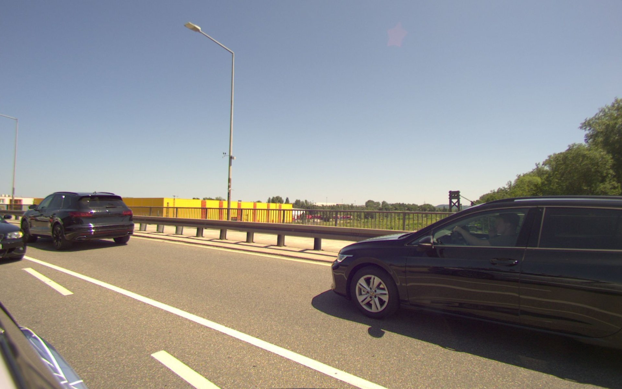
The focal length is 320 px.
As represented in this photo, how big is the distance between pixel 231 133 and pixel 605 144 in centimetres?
8455

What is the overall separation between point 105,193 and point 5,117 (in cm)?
2778

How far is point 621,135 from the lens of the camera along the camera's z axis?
64.0 metres

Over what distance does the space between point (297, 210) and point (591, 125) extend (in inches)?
3505

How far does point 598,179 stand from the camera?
63.5 meters

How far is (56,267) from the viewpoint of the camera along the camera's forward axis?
705 centimetres

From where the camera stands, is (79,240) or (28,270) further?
(79,240)

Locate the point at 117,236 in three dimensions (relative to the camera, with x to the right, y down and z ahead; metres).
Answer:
(-5.47, 1.21, 9.35)

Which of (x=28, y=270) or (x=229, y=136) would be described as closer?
(x=28, y=270)

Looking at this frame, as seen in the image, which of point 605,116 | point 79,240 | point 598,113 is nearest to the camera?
point 79,240

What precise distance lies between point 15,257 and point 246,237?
6.44 meters

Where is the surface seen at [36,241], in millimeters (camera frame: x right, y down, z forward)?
(-8864, 1526, 10617)

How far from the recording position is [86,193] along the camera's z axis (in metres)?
9.56

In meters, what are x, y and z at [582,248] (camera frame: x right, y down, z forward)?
(2.37, 0.46, 2.77)

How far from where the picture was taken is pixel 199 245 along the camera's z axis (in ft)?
33.9

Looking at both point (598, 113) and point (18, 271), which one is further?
point (598, 113)

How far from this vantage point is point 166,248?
983cm

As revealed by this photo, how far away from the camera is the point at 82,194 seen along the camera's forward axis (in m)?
9.42

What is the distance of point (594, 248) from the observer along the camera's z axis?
2745 millimetres

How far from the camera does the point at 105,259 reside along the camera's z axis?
7.99 metres

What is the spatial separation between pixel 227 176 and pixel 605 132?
278ft

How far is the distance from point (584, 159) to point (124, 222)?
79.6 metres

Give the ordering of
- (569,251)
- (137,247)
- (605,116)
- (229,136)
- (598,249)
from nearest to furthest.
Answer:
1. (598,249)
2. (569,251)
3. (137,247)
4. (229,136)
5. (605,116)
